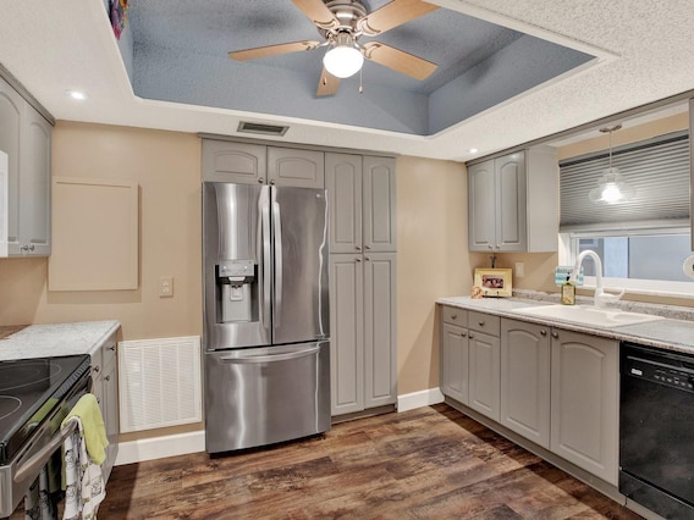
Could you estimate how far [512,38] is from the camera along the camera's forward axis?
2339mm

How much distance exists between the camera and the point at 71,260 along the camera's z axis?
233cm

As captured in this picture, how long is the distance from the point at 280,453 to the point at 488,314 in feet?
5.88

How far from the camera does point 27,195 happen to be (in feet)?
6.43

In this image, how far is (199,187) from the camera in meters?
2.67

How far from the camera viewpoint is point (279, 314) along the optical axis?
2.65 metres

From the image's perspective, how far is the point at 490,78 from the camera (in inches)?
99.4

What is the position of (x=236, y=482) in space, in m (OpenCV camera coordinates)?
(-0.67, 1.34, 2.29)

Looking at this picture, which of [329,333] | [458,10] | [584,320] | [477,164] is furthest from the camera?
[477,164]

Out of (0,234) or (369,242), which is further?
(369,242)

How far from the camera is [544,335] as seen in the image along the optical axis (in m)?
2.47

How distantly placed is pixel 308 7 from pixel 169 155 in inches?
59.8

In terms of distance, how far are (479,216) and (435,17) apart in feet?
6.06

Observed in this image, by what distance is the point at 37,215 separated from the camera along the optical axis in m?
2.07

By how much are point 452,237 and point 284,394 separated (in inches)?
81.6

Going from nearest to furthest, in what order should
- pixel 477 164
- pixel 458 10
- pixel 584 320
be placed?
1. pixel 458 10
2. pixel 584 320
3. pixel 477 164

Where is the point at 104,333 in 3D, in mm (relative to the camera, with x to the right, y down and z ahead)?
(-1328, 404, 2065)

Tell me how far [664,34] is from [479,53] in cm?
113

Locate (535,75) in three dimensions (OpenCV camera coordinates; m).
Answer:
(1.06, -1.04, 2.19)

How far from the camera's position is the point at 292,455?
260 centimetres

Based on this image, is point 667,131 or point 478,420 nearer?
point 667,131

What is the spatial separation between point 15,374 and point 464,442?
266cm
